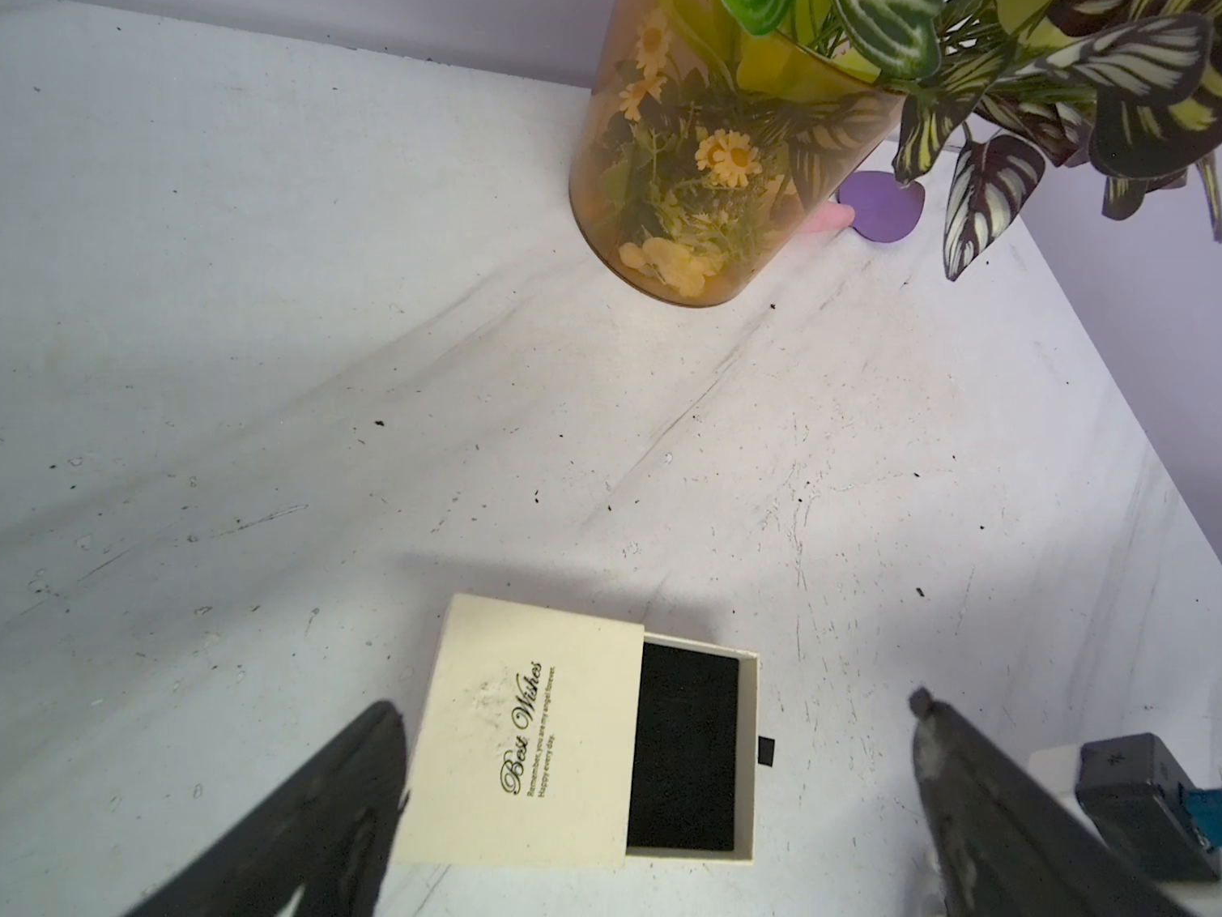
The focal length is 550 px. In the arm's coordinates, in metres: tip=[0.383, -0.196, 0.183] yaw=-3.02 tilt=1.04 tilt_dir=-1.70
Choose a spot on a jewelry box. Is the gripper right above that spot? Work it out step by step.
Jewelry box: at (525, 719)
Where the gripper would land: (528, 746)
Error right in the image: about -0.002 m
Error up in the image: about 0.008 m
Image right, in the arm's axes = (cos(yaw), sin(yaw)) = (cos(-3.02), sin(-3.02)) = (-0.993, -0.121)
Image up, in the arm's axes = (-sin(yaw), cos(yaw)) = (0.121, -0.993)
Move = error right * image right + error up * image up = -0.002 * (-0.993, -0.121) + 0.008 * (0.121, -0.993) = (0.003, -0.008) m
Goal = tip + move = (0.383, -0.196) + (0.003, -0.008) = (0.386, -0.204) m
Distance to move = sqrt(0.003^2 + (-0.008)^2) = 0.009 m
Lined up (within 0.02 m)? 0.009 < 0.02, so yes
